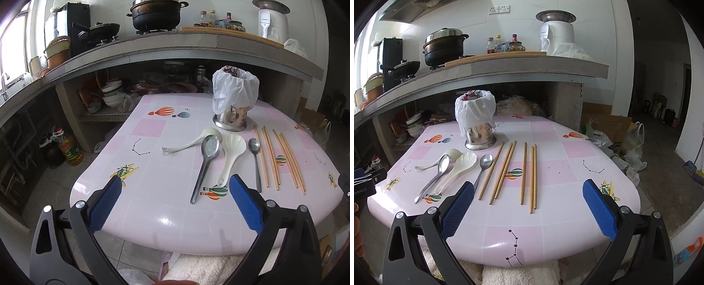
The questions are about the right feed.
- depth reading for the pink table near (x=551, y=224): 205 mm
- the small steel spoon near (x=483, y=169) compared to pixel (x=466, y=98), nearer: the small steel spoon near (x=483, y=169)
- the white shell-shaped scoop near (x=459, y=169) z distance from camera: 331 mm
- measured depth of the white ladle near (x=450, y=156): 358 mm
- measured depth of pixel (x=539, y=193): 269 mm
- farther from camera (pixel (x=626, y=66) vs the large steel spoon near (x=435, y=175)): pixel (x=626, y=66)
